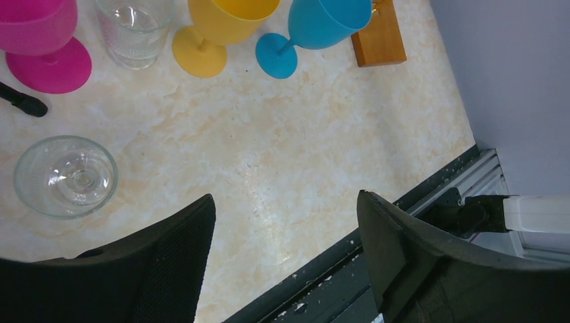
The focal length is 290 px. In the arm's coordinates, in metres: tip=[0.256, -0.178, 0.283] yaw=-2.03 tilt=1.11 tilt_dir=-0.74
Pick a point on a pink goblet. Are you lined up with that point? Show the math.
Pink goblet: at (42, 35)
Spot straight below the gripper: (193, 206)
Gap right in the image ≈ -0.138 m
Gap up in the image ≈ 0.118 m
Image right, in the arm's axes = (cos(yaw), sin(yaw)) = (cos(-2.03), sin(-2.03)) = (-0.443, -0.896)
Image up, in the arm's axes = (-sin(yaw), cos(yaw)) = (0.896, -0.443)
Move = gap right × image right + gap up × image up = -0.138 × (-0.443, -0.896) + 0.118 × (0.896, -0.443) = (0.167, 0.071) m
New position = tip + move = (0.256, -0.178) + (0.167, 0.071) = (0.423, -0.107) m
Length of the move = √(0.167² + 0.071²) = 0.181 m
Lined up (within 0.02 m)? 0.181 ≥ 0.02, so no
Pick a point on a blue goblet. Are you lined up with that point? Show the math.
Blue goblet: at (325, 20)
Spot straight below the gripper: (193, 206)
Gap right in the image ≈ 0.099 m
Gap up in the image ≈ 0.199 m
Image right, in the arm's axes = (cos(yaw), sin(yaw)) = (cos(-2.03), sin(-2.03)) = (-0.443, -0.896)
Image up, in the arm's axes = (-sin(yaw), cos(yaw)) = (0.896, -0.443)
Move = gap right × image right + gap up × image up = 0.099 × (-0.443, -0.896) + 0.199 × (0.896, -0.443) = (0.134, -0.177) m
New position = tip + move = (0.256, -0.178) + (0.134, -0.177) = (0.390, -0.355) m
Length of the move = √(0.134² + (-0.177)²) = 0.222 m
Lined up (within 0.02 m)? 0.222 ≥ 0.02, so no
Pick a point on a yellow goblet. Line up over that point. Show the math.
Yellow goblet: at (226, 19)
Spot straight below the gripper: (193, 206)
Gap right in the image ≈ -0.010 m (measured in the arm's xy plane; from this camera angle, the point appears right of the landing spot)
Gap up in the image ≈ 0.164 m
Image right, in the arm's axes = (cos(yaw), sin(yaw)) = (cos(-2.03), sin(-2.03)) = (-0.443, -0.896)
Image up, in the arm's axes = (-sin(yaw), cos(yaw)) = (0.896, -0.443)
Move = gap right × image right + gap up × image up = -0.010 × (-0.443, -0.896) + 0.164 × (0.896, -0.443) = (0.151, -0.064) m
New position = tip + move = (0.256, -0.178) + (0.151, -0.064) = (0.407, -0.242) m
Length of the move = √(0.151² + (-0.064)²) = 0.164 m
Lined up already (within 0.02 m)? 0.164 ≥ 0.02, so no
